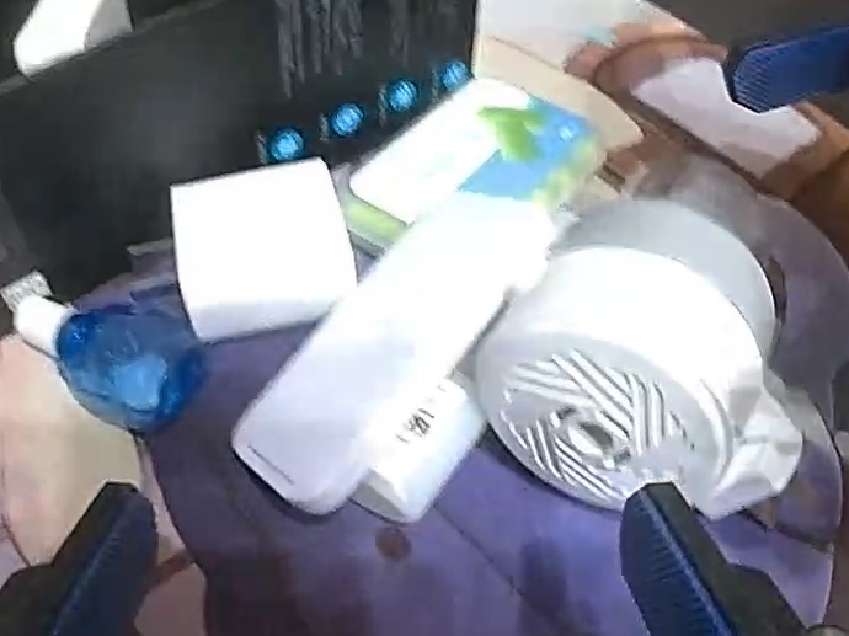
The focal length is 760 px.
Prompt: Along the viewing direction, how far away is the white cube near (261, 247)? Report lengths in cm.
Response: 18.0 centimeters

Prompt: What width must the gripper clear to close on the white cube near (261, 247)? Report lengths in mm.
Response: 43 millimeters

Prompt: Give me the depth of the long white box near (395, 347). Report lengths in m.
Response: 0.162 meters

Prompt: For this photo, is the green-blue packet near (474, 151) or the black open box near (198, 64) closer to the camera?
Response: The black open box

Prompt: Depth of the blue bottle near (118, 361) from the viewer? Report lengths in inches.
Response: 6.9 inches

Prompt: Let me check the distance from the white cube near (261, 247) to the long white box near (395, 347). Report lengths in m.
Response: 0.043 meters

